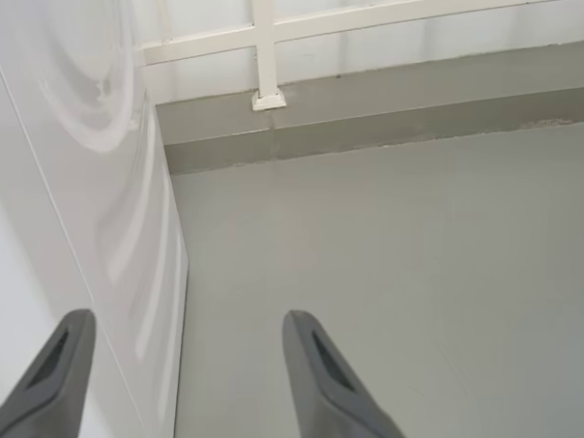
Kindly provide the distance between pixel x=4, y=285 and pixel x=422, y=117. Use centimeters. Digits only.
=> 85.4
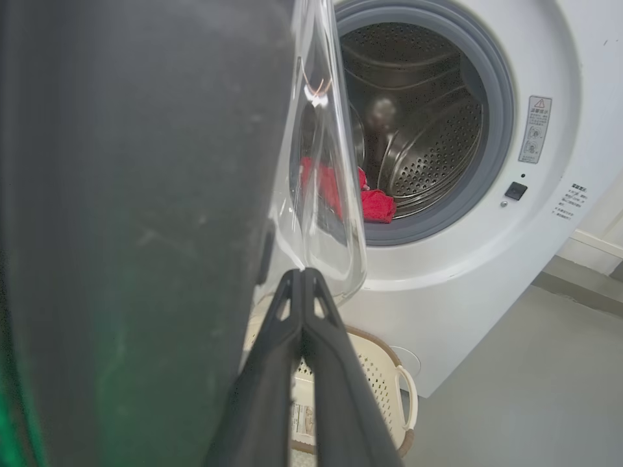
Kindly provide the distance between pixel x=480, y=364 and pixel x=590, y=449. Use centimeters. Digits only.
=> 25.6
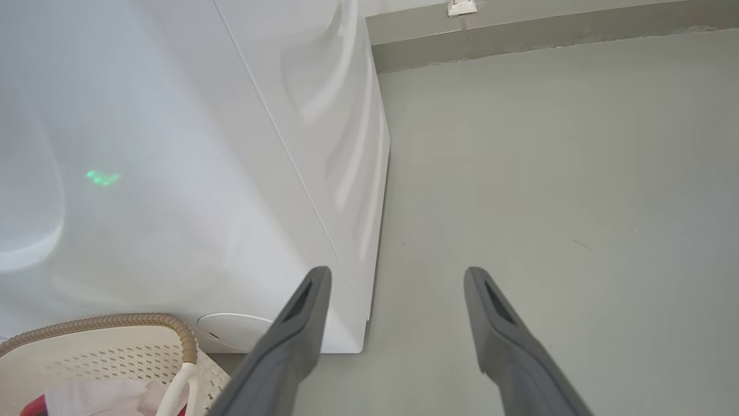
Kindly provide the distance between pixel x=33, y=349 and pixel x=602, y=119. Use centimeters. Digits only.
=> 82.0
